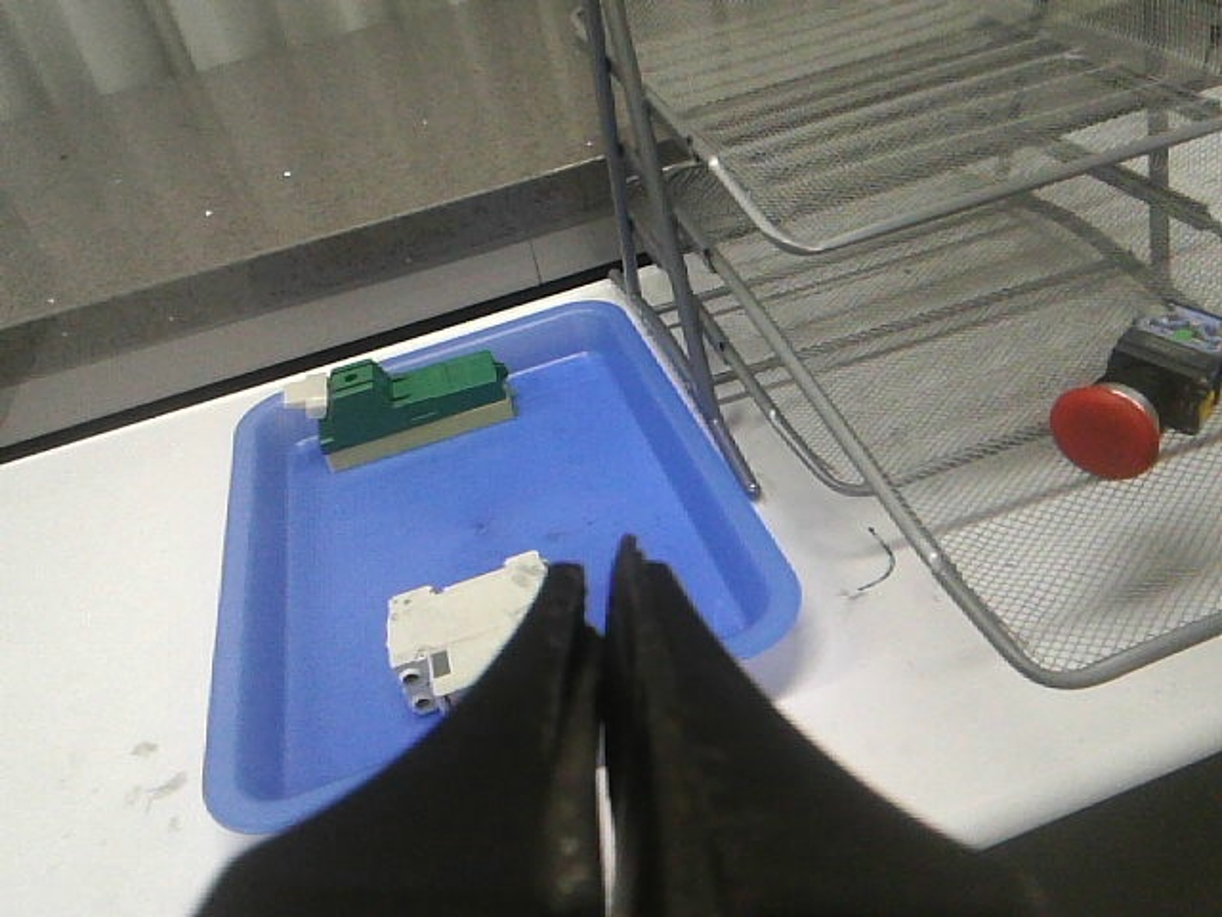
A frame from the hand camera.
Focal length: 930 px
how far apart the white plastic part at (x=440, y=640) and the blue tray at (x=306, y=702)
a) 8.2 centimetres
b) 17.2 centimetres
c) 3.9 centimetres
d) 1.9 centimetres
a
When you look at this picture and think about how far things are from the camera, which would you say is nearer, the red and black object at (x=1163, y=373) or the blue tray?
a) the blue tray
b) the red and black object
b
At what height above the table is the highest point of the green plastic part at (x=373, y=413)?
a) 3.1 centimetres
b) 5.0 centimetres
b
